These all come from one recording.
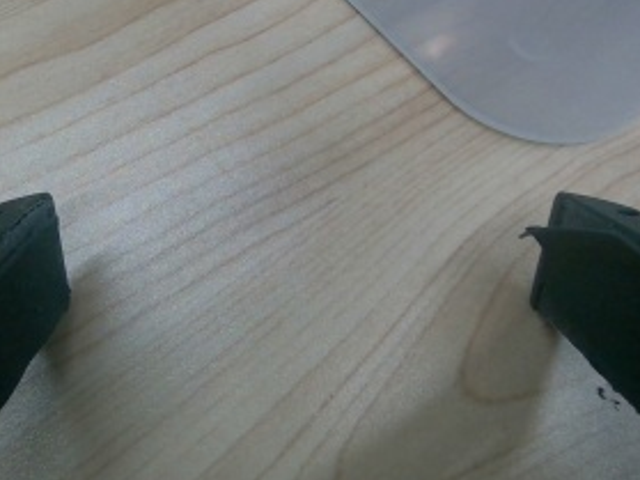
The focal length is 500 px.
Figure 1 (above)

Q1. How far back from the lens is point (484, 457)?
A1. about 92 millimeters

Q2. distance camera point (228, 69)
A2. about 115 millimeters

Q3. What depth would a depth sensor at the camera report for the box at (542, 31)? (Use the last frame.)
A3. about 129 millimeters

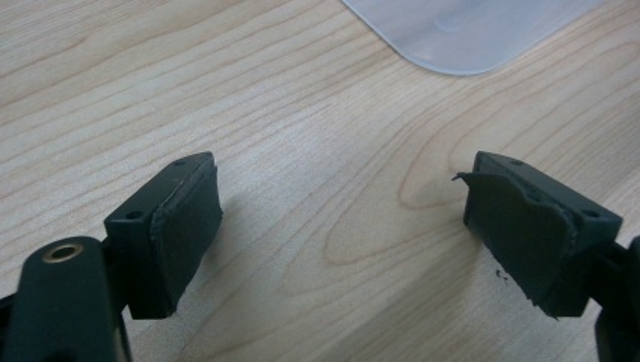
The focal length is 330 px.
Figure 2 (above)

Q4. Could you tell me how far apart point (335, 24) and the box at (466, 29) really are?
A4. about 55 millimeters

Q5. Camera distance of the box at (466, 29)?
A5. about 137 millimeters

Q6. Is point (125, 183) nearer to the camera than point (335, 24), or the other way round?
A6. point (125, 183)

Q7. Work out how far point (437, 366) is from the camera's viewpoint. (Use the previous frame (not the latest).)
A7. about 96 millimeters

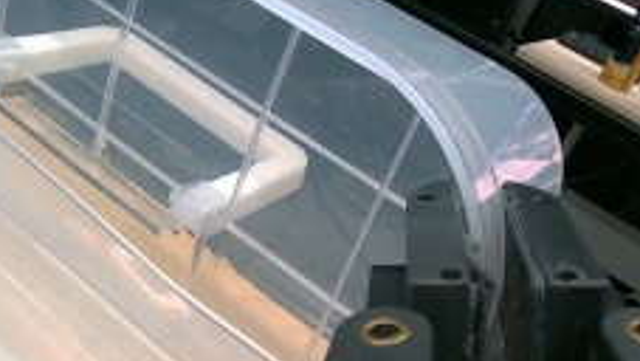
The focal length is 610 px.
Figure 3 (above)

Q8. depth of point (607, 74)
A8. about 1081 millimeters

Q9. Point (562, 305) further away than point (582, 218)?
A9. nope

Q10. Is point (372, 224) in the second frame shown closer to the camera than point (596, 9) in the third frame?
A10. yep

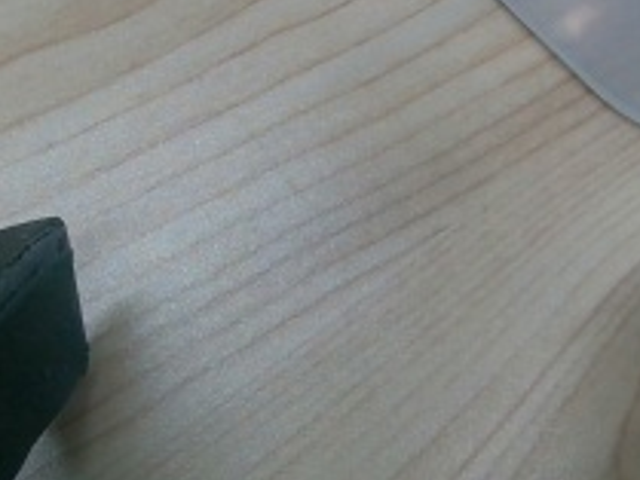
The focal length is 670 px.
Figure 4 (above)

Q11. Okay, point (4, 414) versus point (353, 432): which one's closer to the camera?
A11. point (4, 414)

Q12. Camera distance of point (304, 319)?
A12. about 99 millimeters

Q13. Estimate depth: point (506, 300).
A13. about 99 millimeters

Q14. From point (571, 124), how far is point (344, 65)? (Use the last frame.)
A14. about 40 millimeters

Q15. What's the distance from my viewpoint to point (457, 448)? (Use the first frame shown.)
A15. about 92 millimeters

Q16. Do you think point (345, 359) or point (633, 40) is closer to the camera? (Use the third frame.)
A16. point (345, 359)

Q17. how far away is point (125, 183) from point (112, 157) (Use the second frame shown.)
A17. about 12 millimeters

